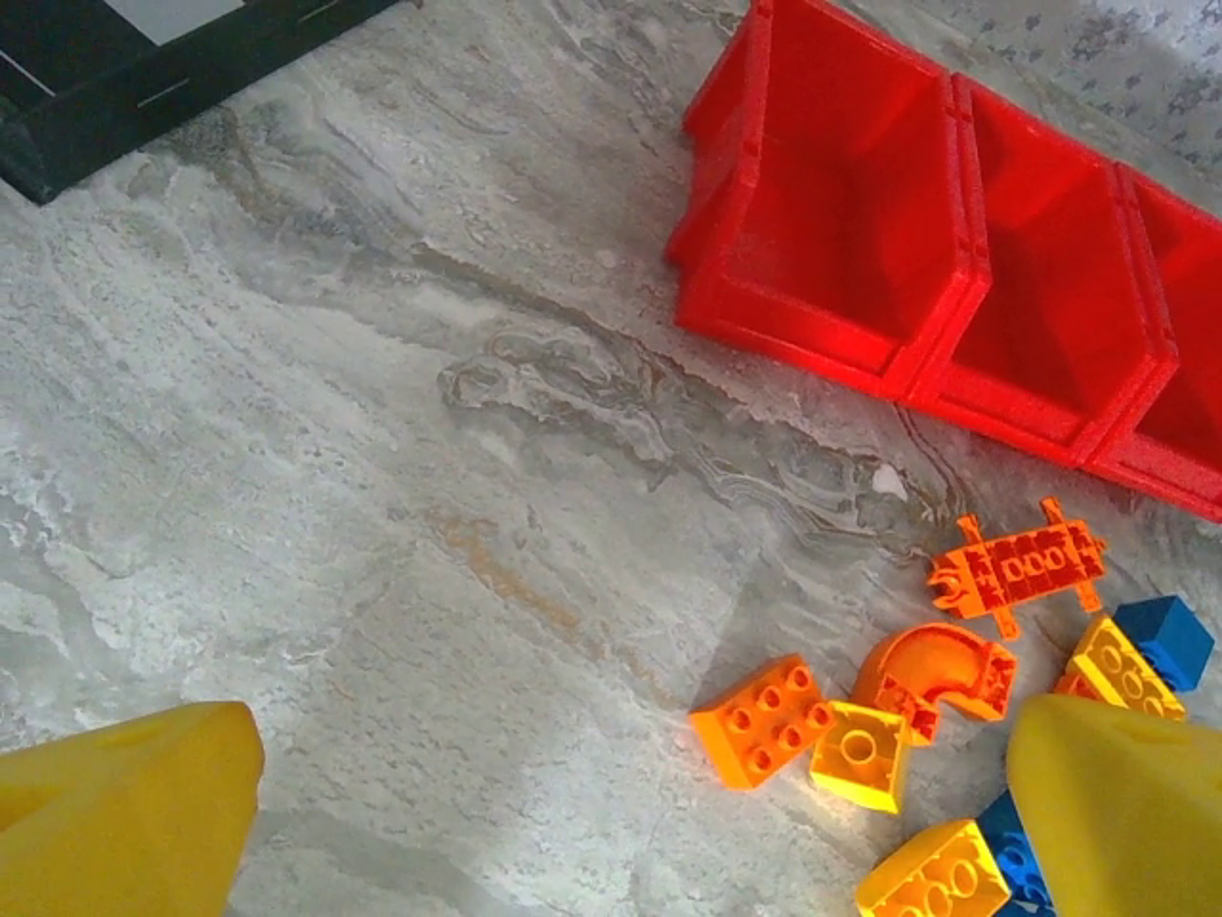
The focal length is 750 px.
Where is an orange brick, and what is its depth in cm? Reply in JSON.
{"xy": [760, 721], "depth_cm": 28.3}
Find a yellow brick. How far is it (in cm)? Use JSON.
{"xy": [860, 753], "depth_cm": 29.7}
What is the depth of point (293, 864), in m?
0.226
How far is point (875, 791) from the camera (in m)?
0.284
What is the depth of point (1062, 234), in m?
0.438
